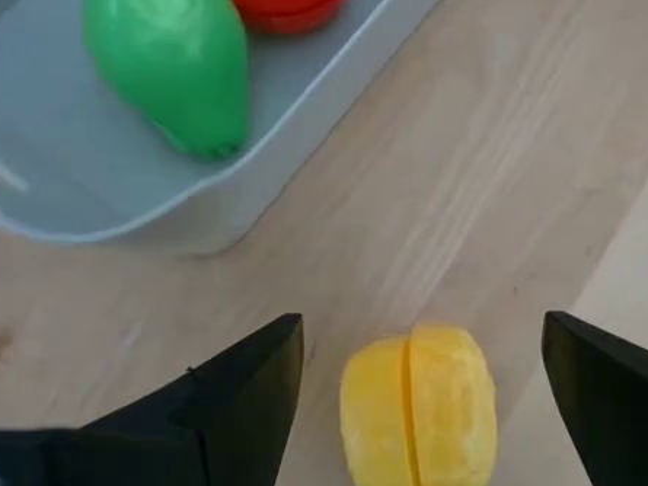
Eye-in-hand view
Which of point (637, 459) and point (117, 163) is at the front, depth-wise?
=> Point (637, 459)
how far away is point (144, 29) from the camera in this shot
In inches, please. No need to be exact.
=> 6 inches
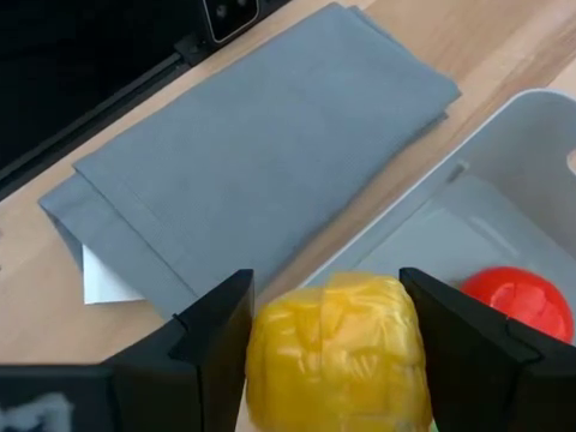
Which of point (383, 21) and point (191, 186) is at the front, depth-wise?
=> Point (191, 186)
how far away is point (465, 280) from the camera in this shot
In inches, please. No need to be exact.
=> 9 inches
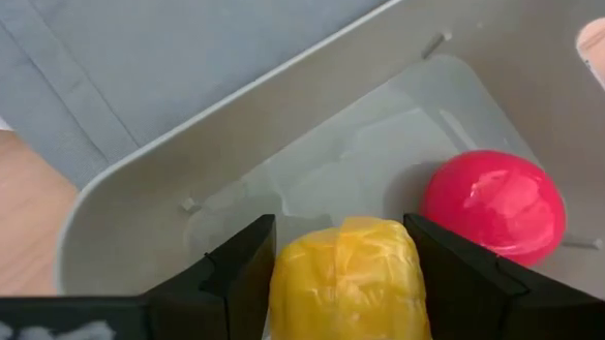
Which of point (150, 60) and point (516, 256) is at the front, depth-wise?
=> Point (516, 256)
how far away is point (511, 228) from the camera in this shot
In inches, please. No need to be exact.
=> 5 inches
